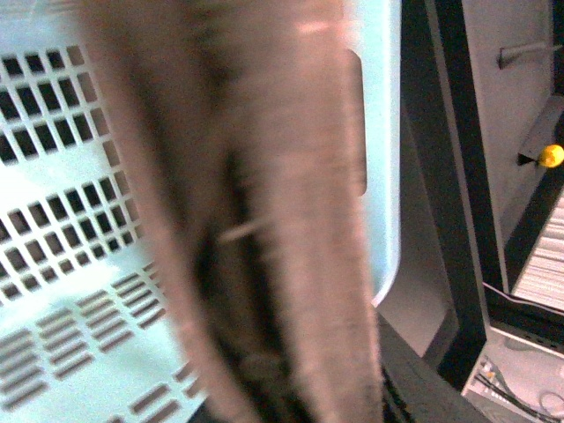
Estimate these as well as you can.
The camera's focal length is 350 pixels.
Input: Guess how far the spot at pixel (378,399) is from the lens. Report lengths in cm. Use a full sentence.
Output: Looking through the camera, the spot at pixel (378,399) is about 7 cm away.
